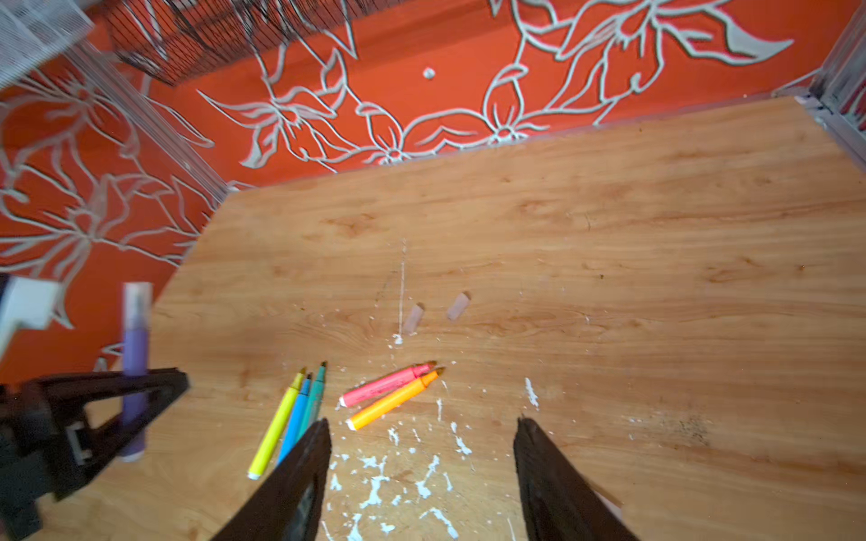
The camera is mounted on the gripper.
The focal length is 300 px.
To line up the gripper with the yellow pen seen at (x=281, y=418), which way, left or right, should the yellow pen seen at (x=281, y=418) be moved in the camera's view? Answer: right
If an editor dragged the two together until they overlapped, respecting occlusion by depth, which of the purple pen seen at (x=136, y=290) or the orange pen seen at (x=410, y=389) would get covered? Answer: the orange pen
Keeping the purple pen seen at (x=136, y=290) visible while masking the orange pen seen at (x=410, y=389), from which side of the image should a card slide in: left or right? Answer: right
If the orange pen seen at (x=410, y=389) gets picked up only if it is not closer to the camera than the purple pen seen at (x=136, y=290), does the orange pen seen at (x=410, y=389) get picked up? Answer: yes
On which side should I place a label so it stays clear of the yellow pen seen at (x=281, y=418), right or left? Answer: right
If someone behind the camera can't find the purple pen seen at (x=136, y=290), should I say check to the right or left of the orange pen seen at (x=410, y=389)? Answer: left
